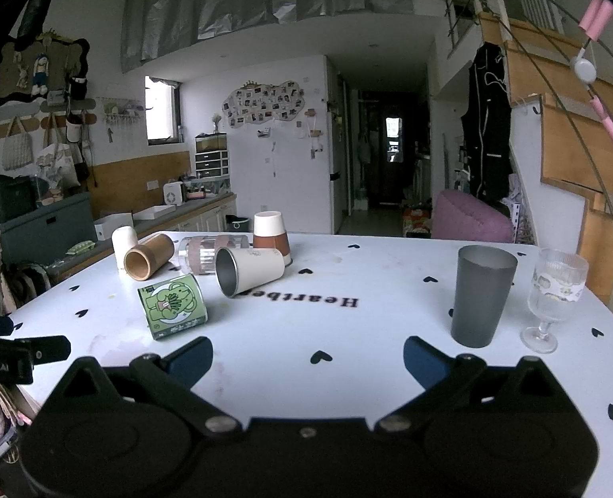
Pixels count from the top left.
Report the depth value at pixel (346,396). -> approx. 0.9 feet
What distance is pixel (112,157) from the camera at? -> approx. 7.0 feet
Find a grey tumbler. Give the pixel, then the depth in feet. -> (481,296), 0.9 feet
